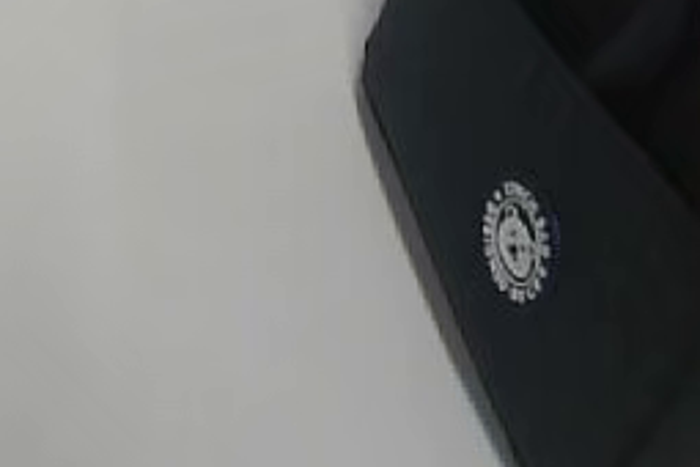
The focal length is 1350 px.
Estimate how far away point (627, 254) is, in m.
0.339
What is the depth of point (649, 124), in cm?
33.9
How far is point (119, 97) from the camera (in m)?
0.522
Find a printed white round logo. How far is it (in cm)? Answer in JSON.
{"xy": [522, 248], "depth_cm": 38.5}
